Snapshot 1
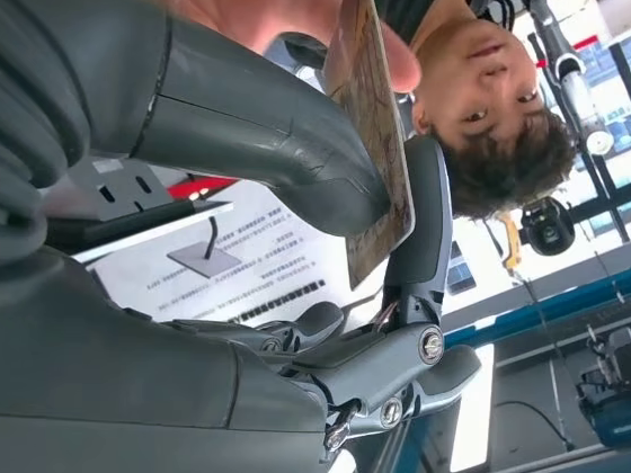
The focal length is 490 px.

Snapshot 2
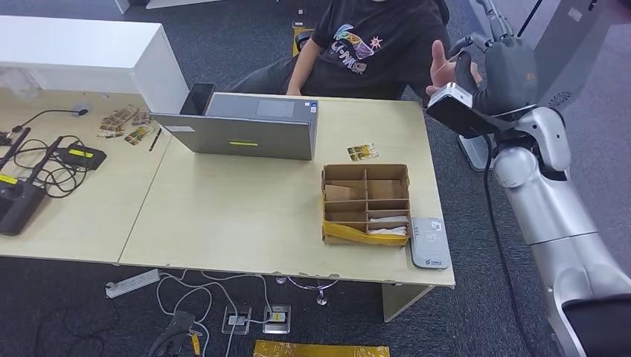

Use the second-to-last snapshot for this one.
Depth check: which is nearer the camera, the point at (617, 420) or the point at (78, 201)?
the point at (78, 201)
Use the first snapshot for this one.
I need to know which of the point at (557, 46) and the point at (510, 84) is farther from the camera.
the point at (557, 46)
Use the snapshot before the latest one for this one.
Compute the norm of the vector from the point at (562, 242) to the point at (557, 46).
around 2.3 feet
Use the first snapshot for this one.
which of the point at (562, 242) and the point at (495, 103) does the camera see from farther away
the point at (562, 242)
